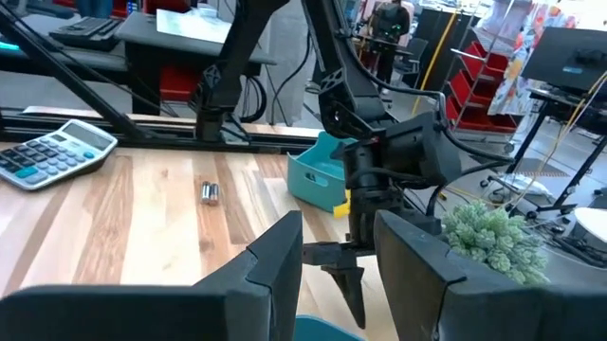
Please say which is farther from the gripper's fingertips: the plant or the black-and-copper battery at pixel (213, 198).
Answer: The black-and-copper battery.
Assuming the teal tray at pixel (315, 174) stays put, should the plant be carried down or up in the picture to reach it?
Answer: Up.
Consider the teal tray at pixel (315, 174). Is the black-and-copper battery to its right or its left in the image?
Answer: Left.
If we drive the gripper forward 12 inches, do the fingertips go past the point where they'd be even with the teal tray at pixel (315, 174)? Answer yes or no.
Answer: No.
